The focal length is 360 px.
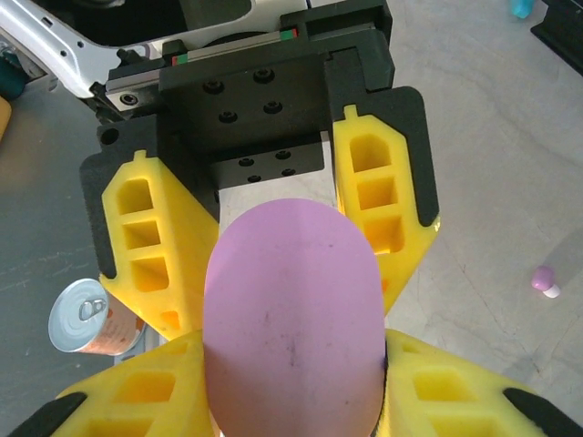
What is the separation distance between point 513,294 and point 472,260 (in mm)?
44

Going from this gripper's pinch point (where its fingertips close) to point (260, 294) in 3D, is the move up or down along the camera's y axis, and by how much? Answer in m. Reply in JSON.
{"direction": "up", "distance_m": 0.019}

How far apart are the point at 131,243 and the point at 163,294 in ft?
0.059

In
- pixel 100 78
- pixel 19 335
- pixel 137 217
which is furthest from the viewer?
pixel 19 335

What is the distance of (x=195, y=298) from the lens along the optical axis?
0.107 meters

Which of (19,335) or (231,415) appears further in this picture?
(19,335)

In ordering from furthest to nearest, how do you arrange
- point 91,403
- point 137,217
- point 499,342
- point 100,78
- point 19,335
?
point 19,335 > point 100,78 > point 499,342 > point 137,217 > point 91,403

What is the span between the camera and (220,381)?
3.04 inches

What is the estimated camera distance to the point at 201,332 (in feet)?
0.294

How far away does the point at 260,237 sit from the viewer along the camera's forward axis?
8.1 cm

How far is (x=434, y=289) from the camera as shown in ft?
1.111

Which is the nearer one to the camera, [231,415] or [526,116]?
[231,415]

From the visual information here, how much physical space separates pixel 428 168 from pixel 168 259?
0.078m

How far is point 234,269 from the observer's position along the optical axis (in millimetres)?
81

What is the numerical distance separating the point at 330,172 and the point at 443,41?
0.226 metres

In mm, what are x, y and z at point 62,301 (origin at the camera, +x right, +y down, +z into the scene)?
(-242, 89, 383)

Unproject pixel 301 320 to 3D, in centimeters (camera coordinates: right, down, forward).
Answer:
(0.3, 2.1, 7.6)

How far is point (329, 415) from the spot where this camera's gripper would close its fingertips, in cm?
2.2

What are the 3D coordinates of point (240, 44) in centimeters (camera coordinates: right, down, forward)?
(-1.4, -5.5, 11.1)

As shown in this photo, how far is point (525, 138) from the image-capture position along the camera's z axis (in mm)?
368

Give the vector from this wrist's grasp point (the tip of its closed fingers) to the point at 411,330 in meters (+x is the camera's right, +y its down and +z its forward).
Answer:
(0.114, 0.067, 0.238)

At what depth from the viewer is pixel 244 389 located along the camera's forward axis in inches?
2.99

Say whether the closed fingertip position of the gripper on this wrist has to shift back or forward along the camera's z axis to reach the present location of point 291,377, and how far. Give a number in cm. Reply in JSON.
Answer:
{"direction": "back", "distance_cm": 1.8}

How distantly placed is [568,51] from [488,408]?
1.557 ft

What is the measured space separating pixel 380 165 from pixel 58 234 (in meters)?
0.546

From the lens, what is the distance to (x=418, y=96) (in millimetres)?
101

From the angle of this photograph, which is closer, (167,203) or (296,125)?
(167,203)
